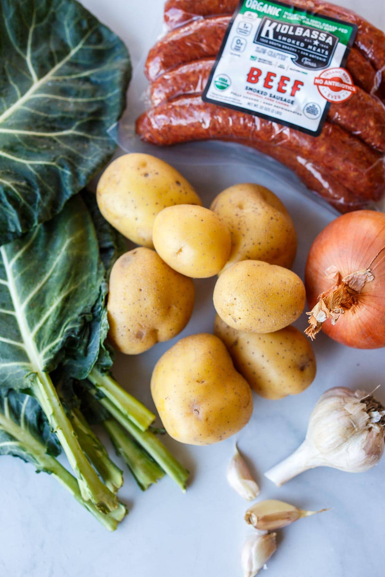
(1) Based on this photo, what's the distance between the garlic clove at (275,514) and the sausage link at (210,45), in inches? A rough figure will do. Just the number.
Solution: 13
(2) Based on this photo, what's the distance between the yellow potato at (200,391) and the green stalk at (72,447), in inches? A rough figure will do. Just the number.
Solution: 4
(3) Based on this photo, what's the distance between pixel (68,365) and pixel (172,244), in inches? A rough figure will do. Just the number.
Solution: 5
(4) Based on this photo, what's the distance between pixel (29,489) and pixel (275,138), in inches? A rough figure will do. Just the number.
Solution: 12
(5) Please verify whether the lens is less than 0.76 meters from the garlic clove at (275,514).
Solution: yes
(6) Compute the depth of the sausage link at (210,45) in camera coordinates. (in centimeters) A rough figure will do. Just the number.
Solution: 47
